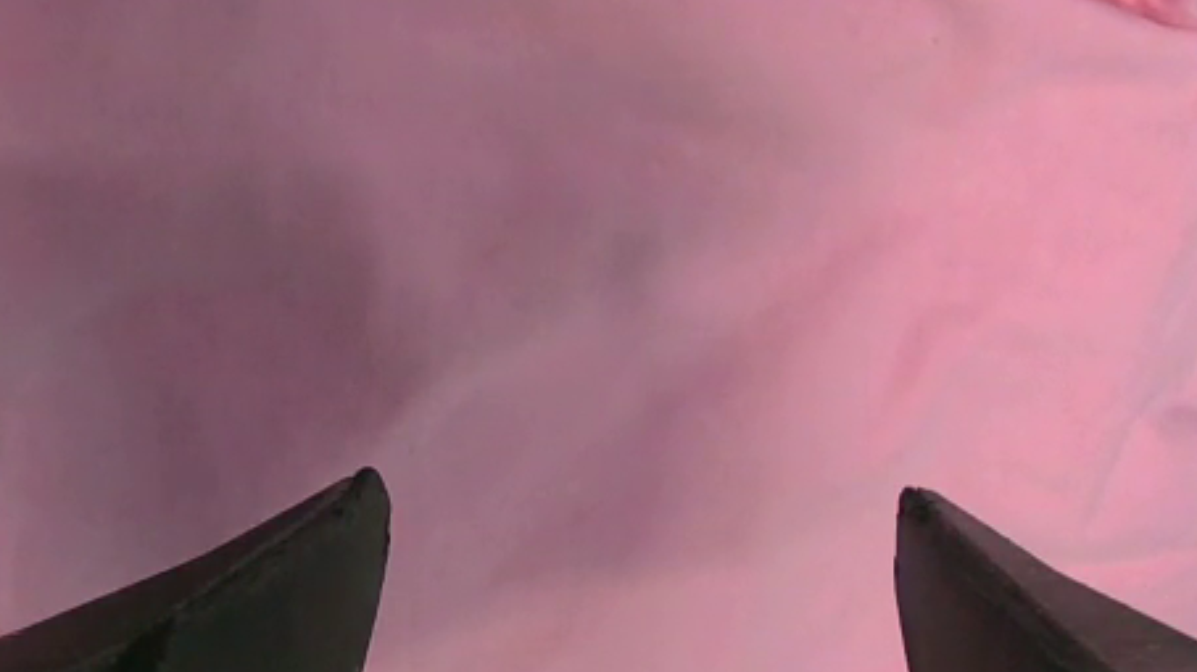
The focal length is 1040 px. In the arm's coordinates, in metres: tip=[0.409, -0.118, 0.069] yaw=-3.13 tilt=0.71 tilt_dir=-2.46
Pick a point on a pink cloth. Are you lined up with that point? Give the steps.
Pink cloth: pixel (668, 151)
Where the gripper would land if lowered vertically: (484, 366)
Error right in the picture ~ 0.039 m
Error up in the picture ~ 0.035 m
Picture right, in the arm's axes = (cos(yaw), sin(yaw)) = (cos(-3.13), sin(-3.13)) = (-1.000, -0.012)
Picture up, in the arm's axes = (-sin(yaw), cos(yaw)) = (0.012, -1.000)
Move = error right * picture right + error up * picture up = 0.039 * (-1.000, -0.012) + 0.035 * (0.012, -1.000) = (-0.039, -0.035) m
Target = tip + move = (0.409, -0.118) + (-0.039, -0.035) = (0.370, -0.153) m
Length of the move = sqrt((-0.039)**2 + (-0.035)**2) = 0.052 m
Lined up (within 0.02 m)? 0.052 >= 0.02, so no
